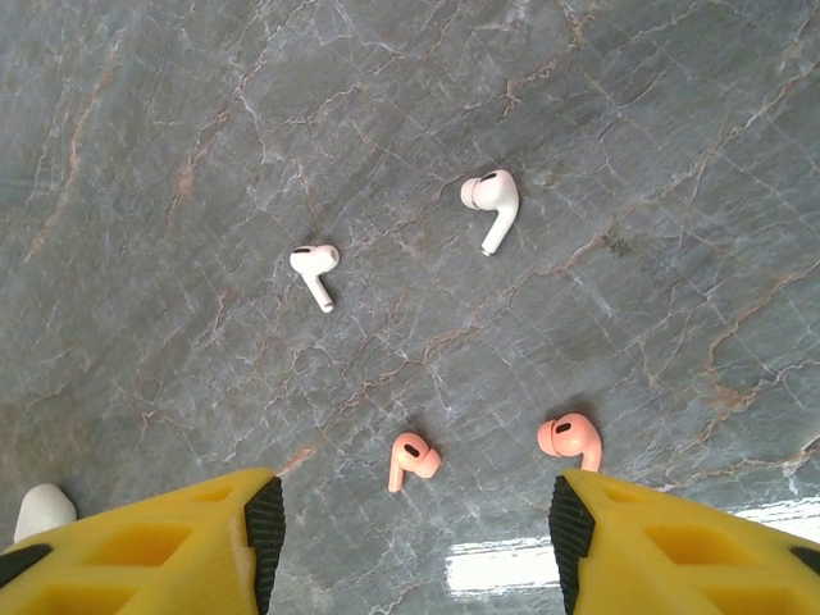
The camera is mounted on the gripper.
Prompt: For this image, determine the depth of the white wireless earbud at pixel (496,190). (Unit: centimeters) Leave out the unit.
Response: 18.8

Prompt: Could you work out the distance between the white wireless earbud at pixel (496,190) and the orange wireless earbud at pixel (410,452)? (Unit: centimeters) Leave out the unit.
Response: 11.5

